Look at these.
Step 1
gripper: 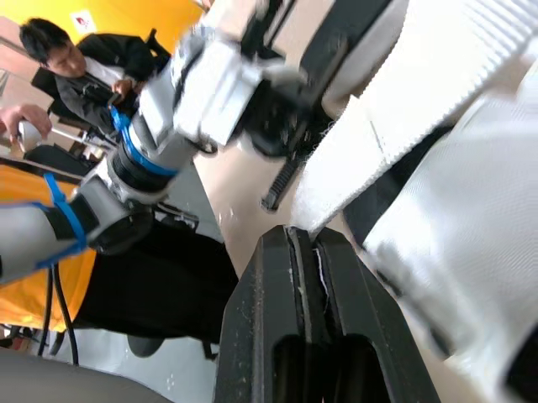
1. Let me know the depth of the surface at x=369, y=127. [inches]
2.8 inches.
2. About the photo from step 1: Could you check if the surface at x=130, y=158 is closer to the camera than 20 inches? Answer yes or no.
Yes.
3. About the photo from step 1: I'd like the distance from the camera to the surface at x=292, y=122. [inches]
6.9 inches.
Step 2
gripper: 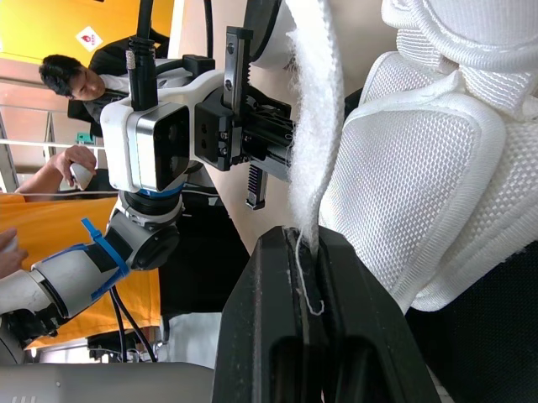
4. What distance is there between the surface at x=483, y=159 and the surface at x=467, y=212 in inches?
0.7 inches.
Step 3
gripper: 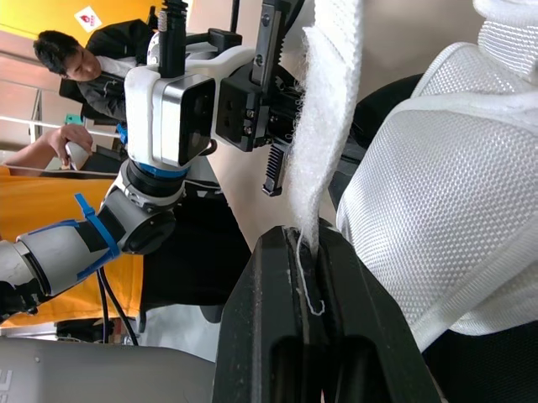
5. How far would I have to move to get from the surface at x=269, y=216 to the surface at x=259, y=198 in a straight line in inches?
1.0 inches.
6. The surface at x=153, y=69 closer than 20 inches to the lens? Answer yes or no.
Yes.
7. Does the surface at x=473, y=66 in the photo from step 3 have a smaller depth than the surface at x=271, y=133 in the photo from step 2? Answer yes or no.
Yes.
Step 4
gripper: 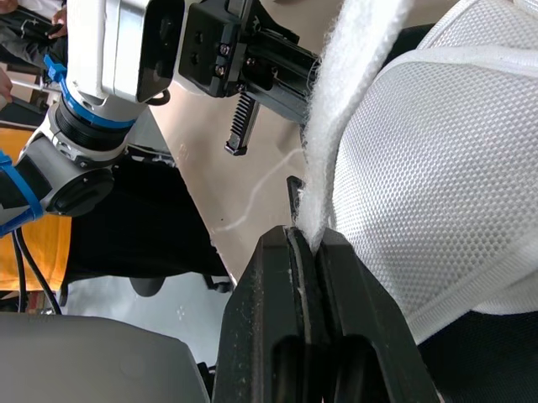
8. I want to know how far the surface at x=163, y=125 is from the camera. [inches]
15.2 inches.
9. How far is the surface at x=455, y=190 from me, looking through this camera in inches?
3.9 inches.
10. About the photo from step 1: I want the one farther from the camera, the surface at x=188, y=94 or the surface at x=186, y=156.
The surface at x=186, y=156.
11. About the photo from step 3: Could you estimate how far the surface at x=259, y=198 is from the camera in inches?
12.7 inches.
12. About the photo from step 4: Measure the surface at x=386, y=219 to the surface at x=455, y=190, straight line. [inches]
0.9 inches.
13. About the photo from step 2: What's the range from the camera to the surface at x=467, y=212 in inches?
4.1 inches.
